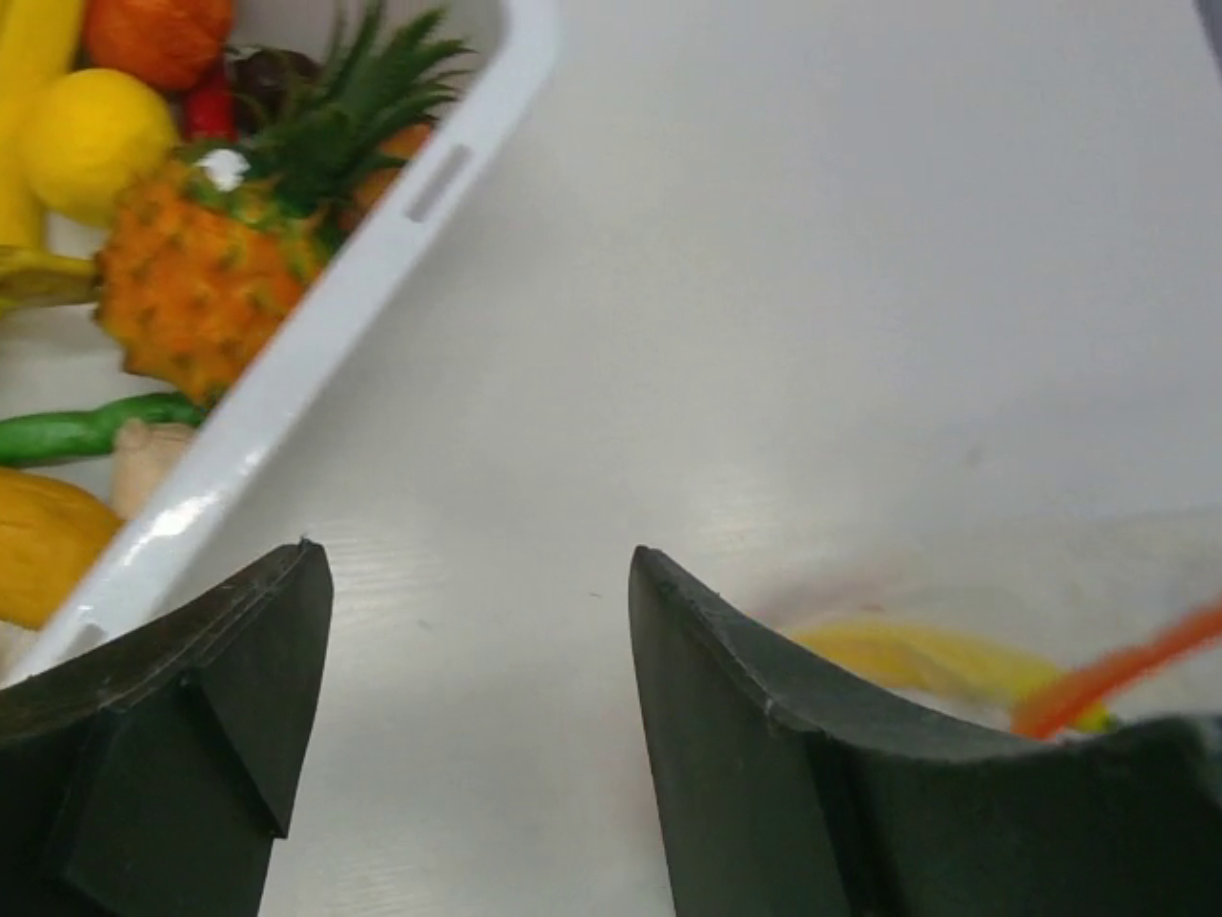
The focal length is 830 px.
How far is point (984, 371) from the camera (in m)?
0.527
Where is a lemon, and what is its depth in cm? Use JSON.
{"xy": [100, 132], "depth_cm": 34.9}
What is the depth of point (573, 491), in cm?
44.4
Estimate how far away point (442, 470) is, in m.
0.429
